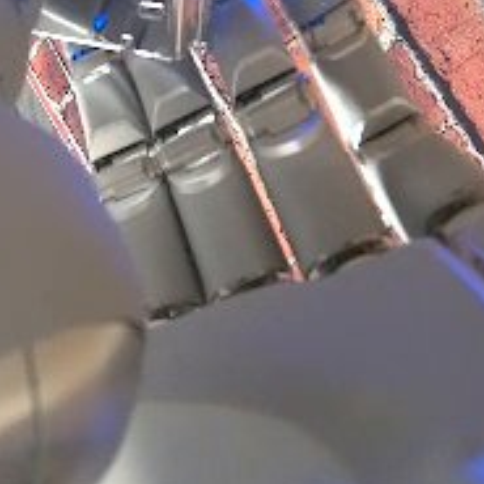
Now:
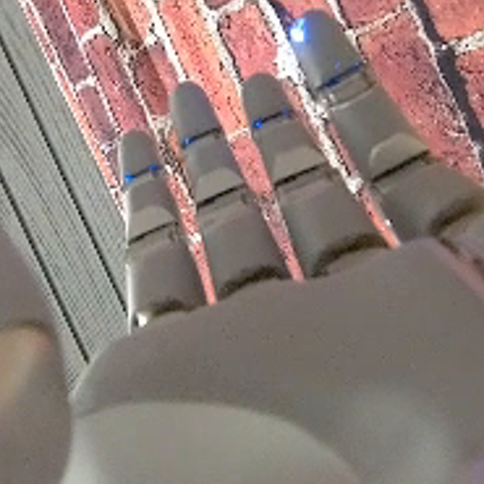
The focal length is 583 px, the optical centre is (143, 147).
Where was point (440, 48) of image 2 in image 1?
out of view
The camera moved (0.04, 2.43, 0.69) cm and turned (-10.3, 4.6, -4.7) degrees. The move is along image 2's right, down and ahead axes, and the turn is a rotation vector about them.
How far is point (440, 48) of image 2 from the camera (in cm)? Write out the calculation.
In image 1: out of view, so can't triangulate
Depth: about 54.6 cm
